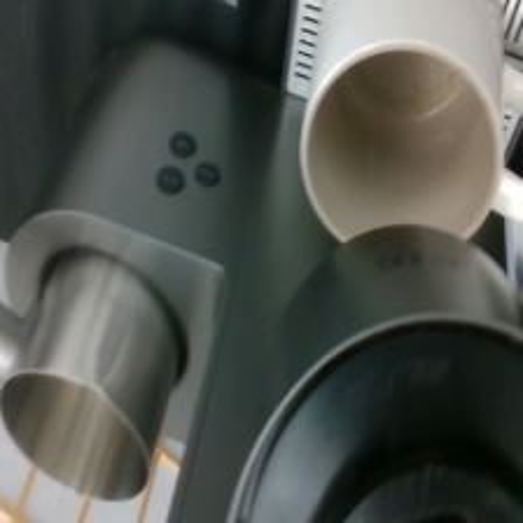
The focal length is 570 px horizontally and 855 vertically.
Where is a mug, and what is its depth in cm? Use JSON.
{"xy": [402, 124], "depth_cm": 35.5}
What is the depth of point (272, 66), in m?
0.396
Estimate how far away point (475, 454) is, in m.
0.136
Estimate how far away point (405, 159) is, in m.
0.342
